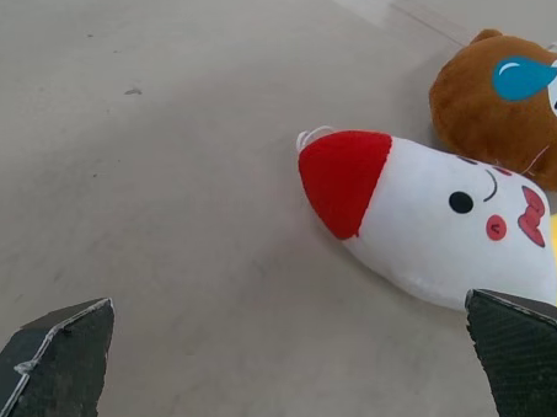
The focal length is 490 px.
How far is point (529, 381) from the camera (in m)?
0.08
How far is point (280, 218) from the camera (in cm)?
21.6
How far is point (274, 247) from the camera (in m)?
0.21
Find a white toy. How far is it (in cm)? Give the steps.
Location: (434, 223)
Edges: (302, 185), (555, 262)
Size in pixels = sqrt((555 - 302)**2 + (262 - 185)**2) = 264 px
True size ~ 9.9 cm
Distance = focal length * true size / size in pixels = 490 * 9.9 / 264 = 18.4 cm
